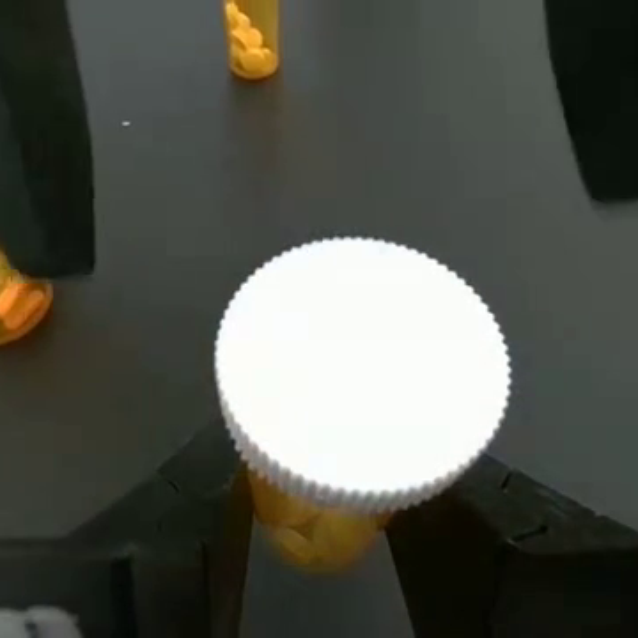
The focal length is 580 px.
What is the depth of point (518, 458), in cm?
15.6
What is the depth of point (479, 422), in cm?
5.3
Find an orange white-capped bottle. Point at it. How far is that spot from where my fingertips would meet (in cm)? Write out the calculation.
Where the fingertips would meet: at (309, 419), depth ~ 10.9 cm
Orange white-capped bottle: at (360, 383), depth ~ 5.5 cm
Ahead = object depth - fingertip depth = 5.5 - 10.9 = -5.4 cm
Right of the fingertips ~ 0.0 cm
Down from the fingertips ~ -1.3 cm
Distance = sqrt(ahead**2 + right**2 + down**2) = sqrt((-5.4)**2 + 0.0**2 + (-1.3)**2) = 5.6 cm
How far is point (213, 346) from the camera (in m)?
0.181
